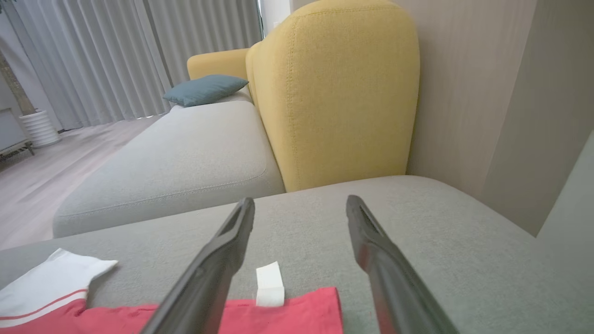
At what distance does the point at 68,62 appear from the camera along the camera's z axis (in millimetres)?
2775

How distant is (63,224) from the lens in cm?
50.0

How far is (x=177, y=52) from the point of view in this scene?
10.042ft

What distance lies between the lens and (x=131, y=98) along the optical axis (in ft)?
10.33

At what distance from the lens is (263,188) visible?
0.58 metres

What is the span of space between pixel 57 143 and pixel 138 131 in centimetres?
102.6

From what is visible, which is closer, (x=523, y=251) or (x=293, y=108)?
(x=523, y=251)

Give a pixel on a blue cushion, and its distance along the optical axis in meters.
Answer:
(204, 89), 1.491 meters

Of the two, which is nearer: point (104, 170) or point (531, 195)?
point (531, 195)

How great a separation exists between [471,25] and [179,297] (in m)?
0.53

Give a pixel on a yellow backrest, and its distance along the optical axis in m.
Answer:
[334,93], 0.437 m

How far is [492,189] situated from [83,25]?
423.9 centimetres

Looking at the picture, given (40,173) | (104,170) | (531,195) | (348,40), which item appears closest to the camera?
(348,40)

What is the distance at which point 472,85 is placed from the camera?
387 mm

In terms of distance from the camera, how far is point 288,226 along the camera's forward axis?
0.32 meters

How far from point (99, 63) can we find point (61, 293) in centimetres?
391.3

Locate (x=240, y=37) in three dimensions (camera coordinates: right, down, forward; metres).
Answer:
(-0.792, -2.061, 3.146)

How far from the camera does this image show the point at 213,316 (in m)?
0.07

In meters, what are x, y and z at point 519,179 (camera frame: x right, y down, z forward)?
(0.421, -0.011, 0.418)
